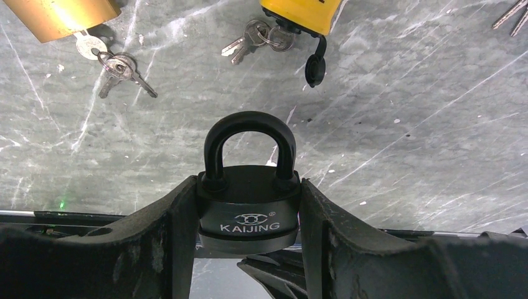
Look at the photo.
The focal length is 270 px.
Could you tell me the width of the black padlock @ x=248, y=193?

~0.051 m.

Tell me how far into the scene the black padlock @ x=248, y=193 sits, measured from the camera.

~0.131 m.

